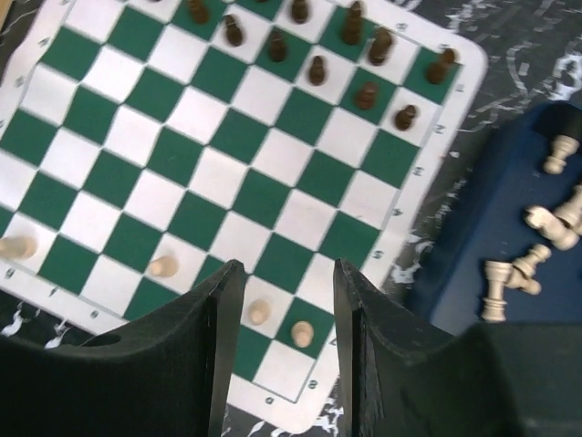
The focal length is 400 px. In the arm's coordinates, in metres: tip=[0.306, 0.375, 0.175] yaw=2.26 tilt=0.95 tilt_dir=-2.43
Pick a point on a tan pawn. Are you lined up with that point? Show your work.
Tan pawn: at (12, 247)
Where the gripper would land if lowered straight down: (299, 260)
Error right in the image ≈ -0.206 m
Error up in the image ≈ 0.009 m
Image right, in the arm's axes = (cos(yaw), sin(yaw)) = (cos(2.26), sin(2.26)) = (-0.636, 0.772)
Image up, in the arm's axes = (-sin(yaw), cos(yaw)) = (-0.772, -0.636)
Move = error right × image right + error up × image up = -0.206 × (-0.636, 0.772) + 0.009 × (-0.772, -0.636) = (0.124, -0.165) m
Target = tip + move = (0.306, 0.375) + (0.124, -0.165) = (0.430, 0.210) m
Distance to move = √(0.124² + (-0.165)²) = 0.206 m
Lined up (within 0.02 m)? 0.206 ≥ 0.02, so no
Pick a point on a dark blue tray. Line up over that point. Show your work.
Dark blue tray: at (581, 302)
Where the gripper would land if lowered straight down: (299, 260)
Error right in the image ≈ 0.219 m
Error up in the image ≈ -0.034 m
Image right, in the arm's axes = (cos(yaw), sin(yaw)) = (cos(2.26), sin(2.26)) = (-0.636, 0.772)
Image up, in the arm's axes = (-sin(yaw), cos(yaw)) = (-0.772, -0.636)
Move = error right × image right + error up × image up = 0.219 × (-0.636, 0.772) + (-0.034) × (-0.772, -0.636) = (-0.113, 0.191) m
Target = tip + move = (0.306, 0.375) + (-0.113, 0.191) = (0.193, 0.566) m
Distance to move = √((-0.113)² + 0.191²) = 0.222 m
Lined up to begin with (within 0.02 m)? 0.222 ≥ 0.02, so no
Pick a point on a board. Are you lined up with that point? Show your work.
Board: at (162, 145)
Where the gripper would land if lowered straight down: (299, 260)
Error right in the image ≈ -0.105 m
Error up in the image ≈ 0.088 m
Image right, in the arm's axes = (cos(yaw), sin(yaw)) = (cos(2.26), sin(2.26)) = (-0.636, 0.772)
Image up, in the arm's axes = (-sin(yaw), cos(yaw)) = (-0.772, -0.636)
Move = error right × image right + error up × image up = -0.105 × (-0.636, 0.772) + 0.088 × (-0.772, -0.636) = (-0.001, -0.137) m
Target = tip + move = (0.306, 0.375) + (-0.001, -0.137) = (0.305, 0.238) m
Distance to move = √((-0.001)² + (-0.137)²) = 0.137 m
Lined up (within 0.02 m)? 0.137 ≥ 0.02, so no
